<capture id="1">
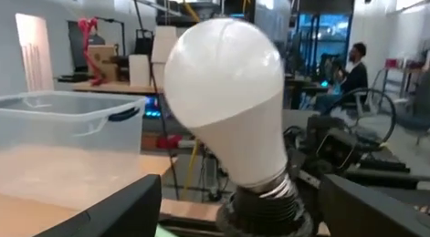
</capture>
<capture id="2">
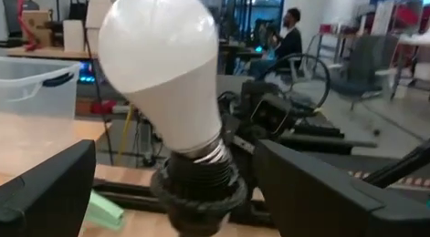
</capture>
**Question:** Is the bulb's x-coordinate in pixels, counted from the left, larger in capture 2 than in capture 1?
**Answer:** No.

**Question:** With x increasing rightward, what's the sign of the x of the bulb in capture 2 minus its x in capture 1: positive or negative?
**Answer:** Negative.

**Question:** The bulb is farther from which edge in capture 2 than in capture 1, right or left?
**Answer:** Right.

